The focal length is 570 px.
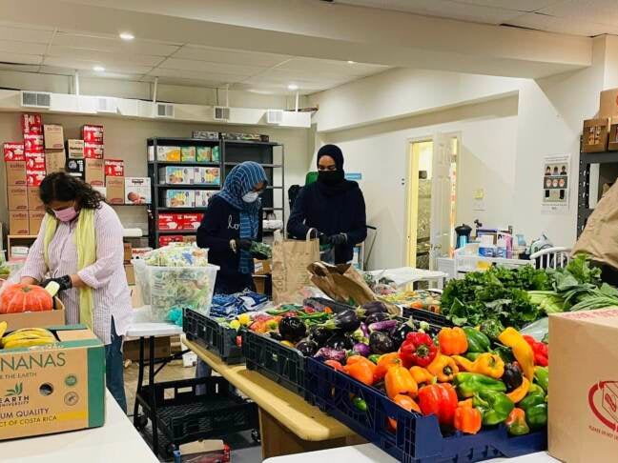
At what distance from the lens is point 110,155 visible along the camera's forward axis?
278 inches

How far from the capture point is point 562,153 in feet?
15.1

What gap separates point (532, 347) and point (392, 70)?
16.9 feet

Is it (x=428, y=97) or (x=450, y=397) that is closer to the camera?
(x=450, y=397)

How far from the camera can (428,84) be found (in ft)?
19.1

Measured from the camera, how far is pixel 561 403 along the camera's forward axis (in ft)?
4.37

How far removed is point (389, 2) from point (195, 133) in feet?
13.0

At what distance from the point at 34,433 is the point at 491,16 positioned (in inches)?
153

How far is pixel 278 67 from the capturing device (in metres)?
6.21

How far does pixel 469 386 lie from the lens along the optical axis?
136 cm

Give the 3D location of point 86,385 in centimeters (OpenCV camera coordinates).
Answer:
(-56, 39, 141)

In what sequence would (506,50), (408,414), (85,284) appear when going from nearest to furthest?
1. (408,414)
2. (85,284)
3. (506,50)

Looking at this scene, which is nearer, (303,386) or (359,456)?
(359,456)

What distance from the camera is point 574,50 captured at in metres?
4.43

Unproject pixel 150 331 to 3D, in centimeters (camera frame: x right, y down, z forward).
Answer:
(-72, 45, 257)

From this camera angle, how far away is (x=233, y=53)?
5.60 meters

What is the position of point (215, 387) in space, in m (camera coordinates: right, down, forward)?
(-0.54, 0.90, 3.29)

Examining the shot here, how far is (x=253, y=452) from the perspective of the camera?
3112mm

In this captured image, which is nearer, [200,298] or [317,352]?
[317,352]

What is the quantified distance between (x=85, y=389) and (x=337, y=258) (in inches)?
105

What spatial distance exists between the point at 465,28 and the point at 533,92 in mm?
1047

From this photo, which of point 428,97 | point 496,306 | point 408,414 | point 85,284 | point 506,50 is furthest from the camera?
point 428,97

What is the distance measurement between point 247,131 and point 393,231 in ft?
8.28
